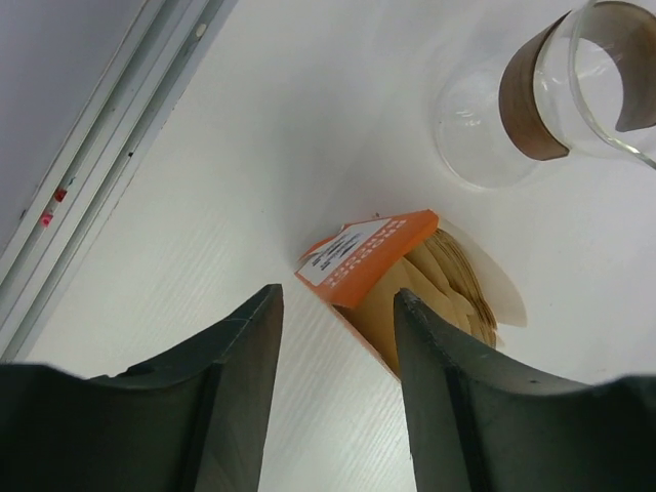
**Question:** Tell me the distance between the camera and the point at 31,280. (in cm) No need to be exact. Format: JSON
**Answer:** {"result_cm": 27}

**Question:** Guess how far the point at 117,340 is from the lens. (in cm) No need to be exact. Format: JSON
**Answer:** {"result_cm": 27}

**Question:** The point at 251,240 is how far from the camera in cm? No need to be exact. Format: JSON
**Answer:** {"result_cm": 27}

**Question:** Give me the range from the camera to the point at 106,76. (in cm) No need to be exact. Format: JSON
**Answer:** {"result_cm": 29}

**Question:** What's the range from the camera to the point at 366,352 in cm? No need to be exact. Format: JSON
**Answer:** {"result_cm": 29}

**Question:** How far off is the point at 117,340 from the point at 31,280 in cm? No need to be exact. Format: JSON
**Answer:** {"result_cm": 7}

**Question:** What is the Euclidean distance between the point at 366,352 and the point at 251,240 in cm? No need to be exact. Format: JSON
**Answer:** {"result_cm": 11}

